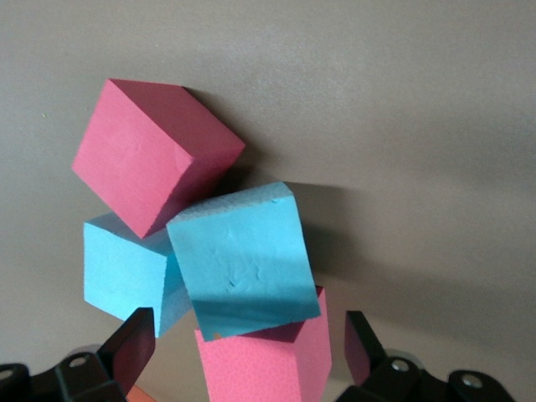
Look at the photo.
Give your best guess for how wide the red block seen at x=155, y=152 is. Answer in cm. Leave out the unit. 7
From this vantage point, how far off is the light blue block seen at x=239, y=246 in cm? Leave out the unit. 15
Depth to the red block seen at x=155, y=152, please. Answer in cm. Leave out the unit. 16
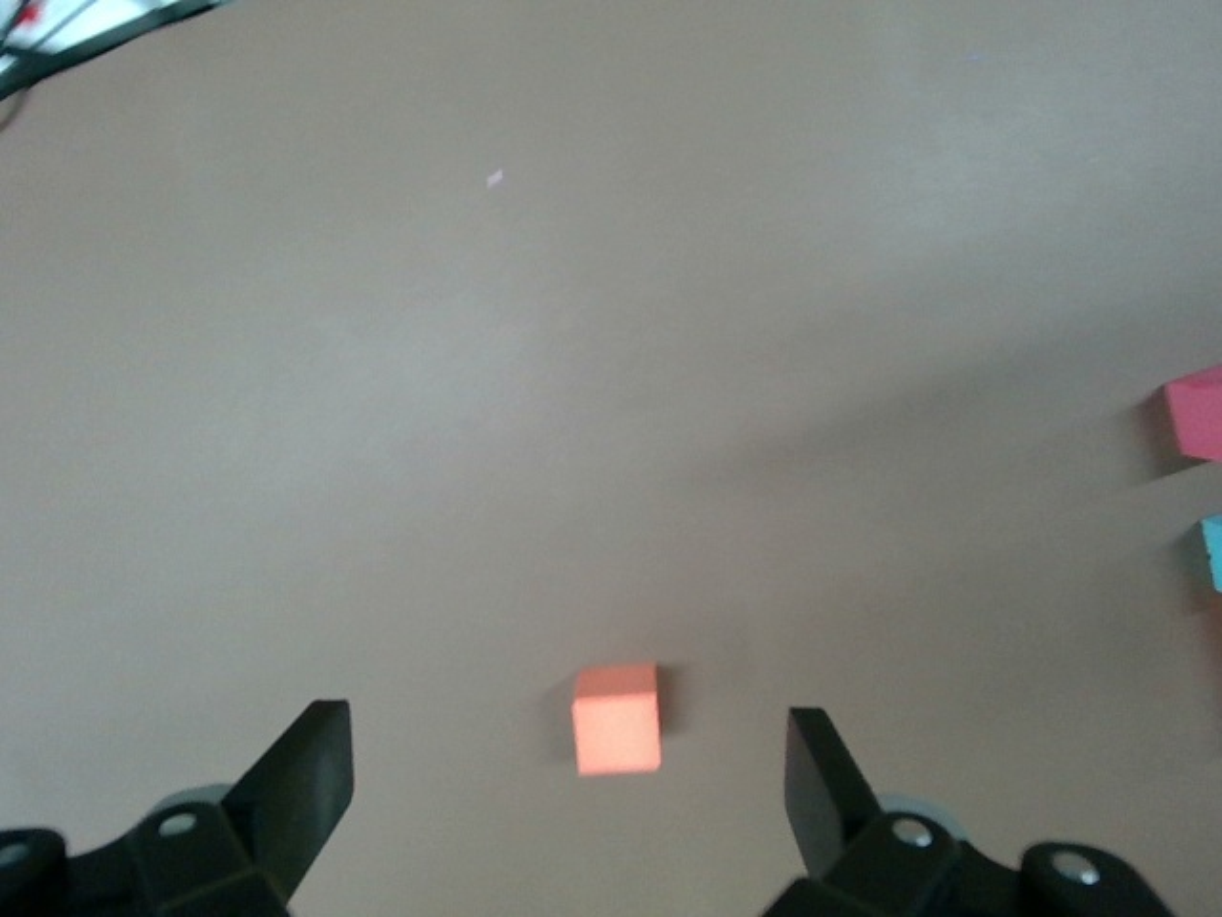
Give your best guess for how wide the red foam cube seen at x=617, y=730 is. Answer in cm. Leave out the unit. 6
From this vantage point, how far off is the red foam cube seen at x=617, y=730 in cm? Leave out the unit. 56
